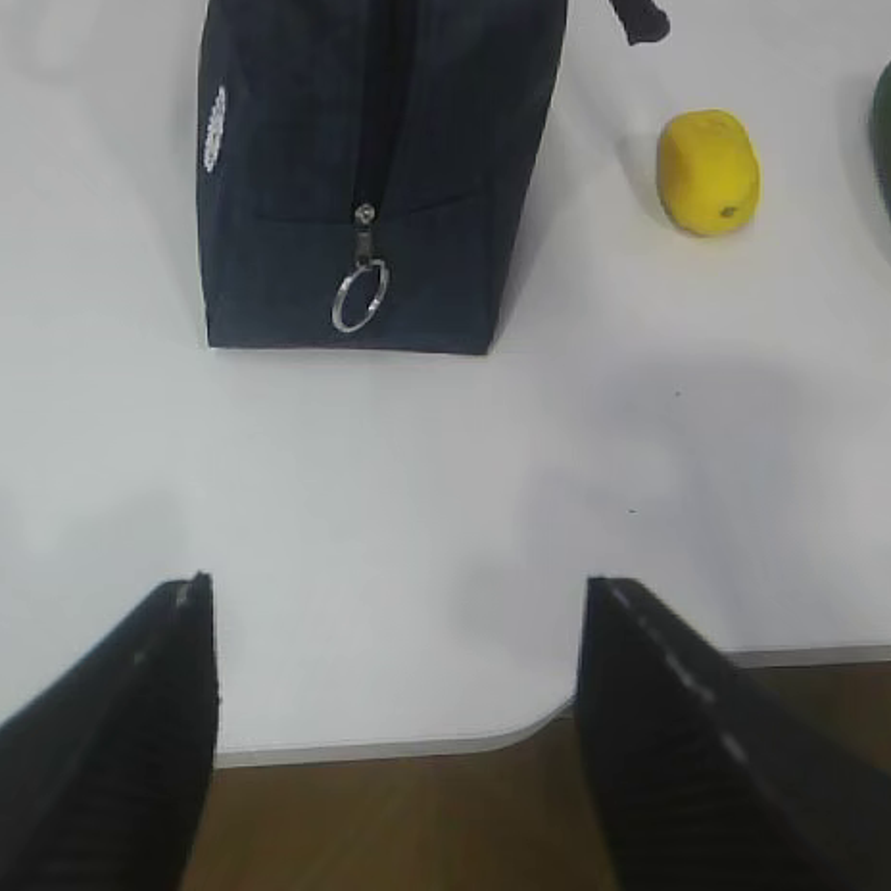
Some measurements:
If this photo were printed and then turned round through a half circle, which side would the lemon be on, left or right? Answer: Left
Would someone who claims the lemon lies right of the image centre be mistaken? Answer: No
